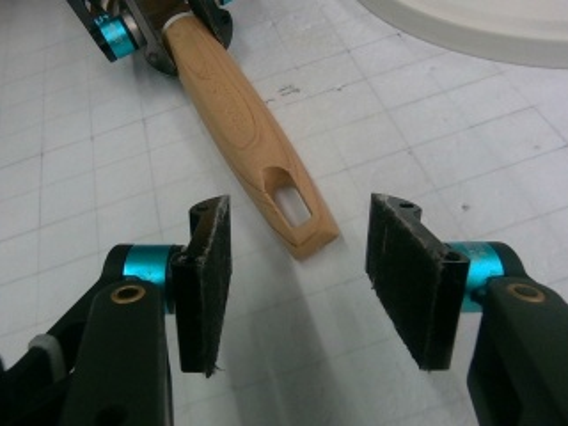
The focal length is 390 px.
Question: Looking at this photo, what's the depth of the surface at (467,107)?
Answer: Approx. 14.4 cm.

Question: Tell me how far into the scene the surface at (331,320) sits, measured from the camera.
Answer: Approx. 11.2 cm.

Question: Given the surface at (533,236) and the surface at (63,220), return the one farther from the camera.
Answer: The surface at (63,220).

Question: Is the surface at (45,29) less than 52 cm from the camera?
Answer: Yes.

Question: Determine whether the surface at (25,149) is located at a distance greater than 9 cm from the camera.
Answer: Yes.

Question: What's the camera's distance to the surface at (153,322)?
Answer: Approx. 5.9 cm.

